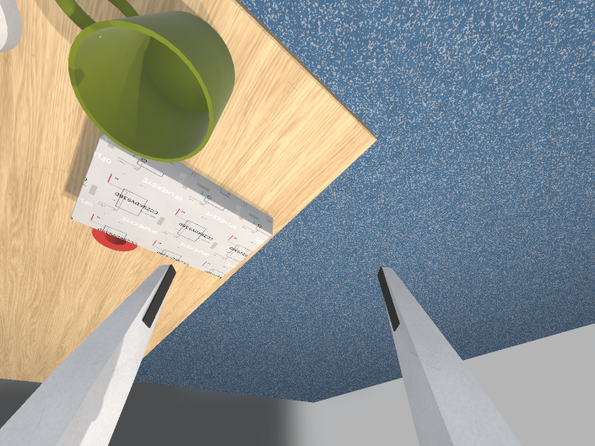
Could you estimate how much farther the point at (x=329, y=211) is from the camera than the point at (x=183, y=314)? Roughly is fine. 801 mm
Which one is closer up, the mug at (x=150, y=78) or the box at (x=168, y=210)? the mug
please estimate depth for the point at (x=366, y=303)
Roughly is fine. 2242 mm
depth from camera for the point at (x=423, y=197)
Roughly is fine. 1385 mm
The point at (x=343, y=208) to the mug at (x=150, y=78), how far? Roughly is fine. 1243 mm
From the camera's point of view, which is nearer: the point at (x=343, y=208) or the point at (x=279, y=110)? the point at (x=279, y=110)
